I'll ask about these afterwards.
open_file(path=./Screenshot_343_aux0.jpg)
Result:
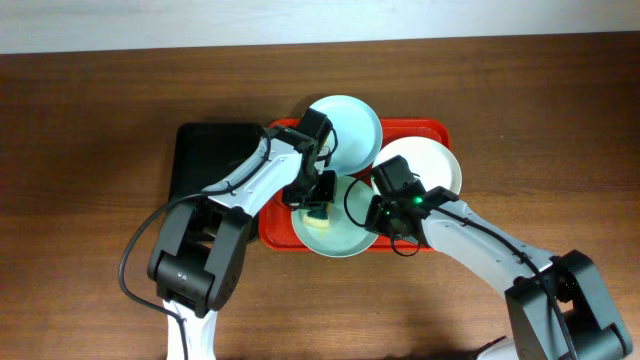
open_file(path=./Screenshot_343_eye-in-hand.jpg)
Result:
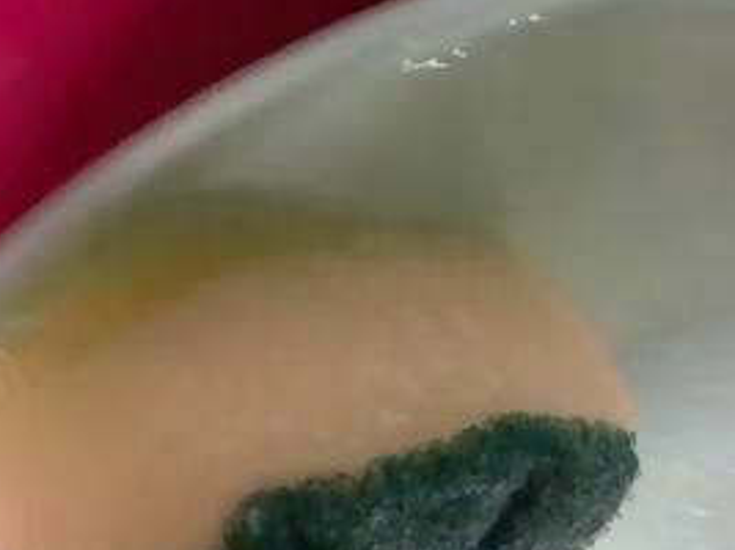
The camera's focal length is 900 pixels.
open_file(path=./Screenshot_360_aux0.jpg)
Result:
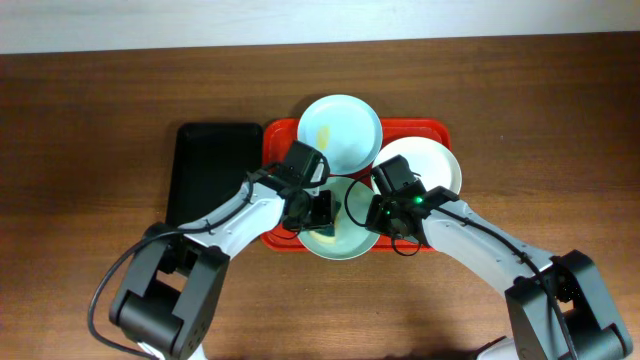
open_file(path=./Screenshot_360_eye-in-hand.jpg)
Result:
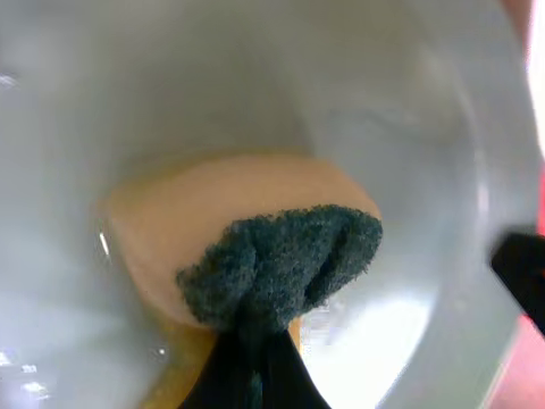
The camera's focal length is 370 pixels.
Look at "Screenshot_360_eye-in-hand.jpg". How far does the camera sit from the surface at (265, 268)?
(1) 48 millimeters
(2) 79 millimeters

2

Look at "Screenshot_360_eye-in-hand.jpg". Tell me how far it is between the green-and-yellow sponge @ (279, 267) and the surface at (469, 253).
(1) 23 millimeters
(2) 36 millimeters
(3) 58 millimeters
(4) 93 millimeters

4

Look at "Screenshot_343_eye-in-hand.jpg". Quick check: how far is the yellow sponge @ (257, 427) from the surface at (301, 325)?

10 millimeters.

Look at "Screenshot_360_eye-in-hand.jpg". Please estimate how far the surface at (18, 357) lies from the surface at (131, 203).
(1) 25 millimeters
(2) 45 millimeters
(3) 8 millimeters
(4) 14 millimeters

2

